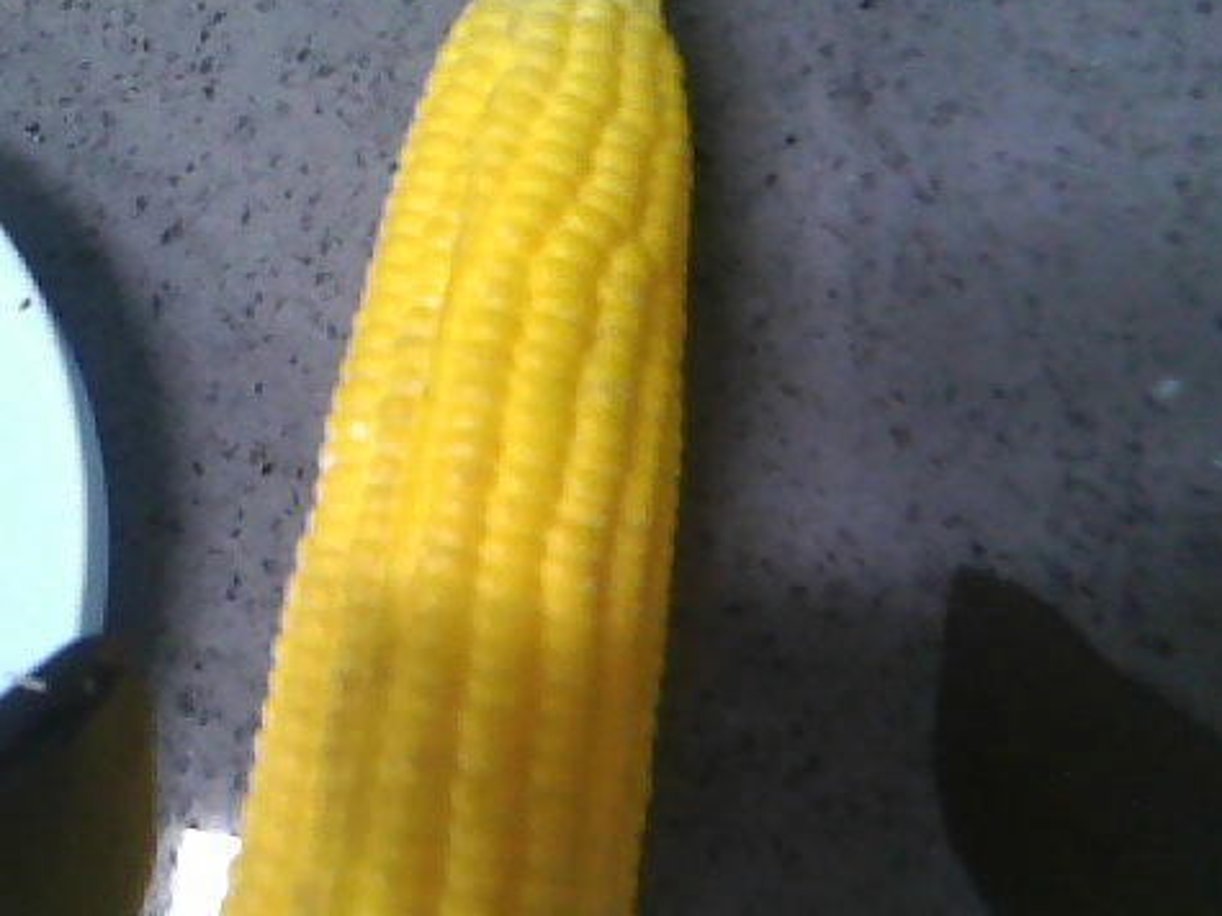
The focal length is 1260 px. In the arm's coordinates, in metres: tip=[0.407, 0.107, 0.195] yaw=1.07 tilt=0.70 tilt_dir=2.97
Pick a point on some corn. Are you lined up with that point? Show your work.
Corn: pixel (451, 786)
Where the gripper would land if it went straight down: (656, 730)
Offset right in the image ≈ -0.021 m
Offset up in the image ≈ -0.006 m
Image right, in the arm's axes = (cos(yaw), sin(yaw)) = (cos(1.07), sin(1.07)) = (0.480, 0.877)
Image up, in the arm's axes = (-sin(yaw), cos(yaw)) = (-0.877, 0.480)
Move = offset right × image right + offset up × image up = -0.021 × (0.480, 0.877) + (-0.006) × (-0.877, 0.480) = (-0.005, -0.021) m
Goal = tip + move = (0.407, 0.107) + (-0.005, -0.021) = (0.402, 0.086) m
Length of the move = √((-0.005)² + (-0.021)²) = 0.022 m
Lined up (within 0.02 m)? 0.022 ≥ 0.02, so no
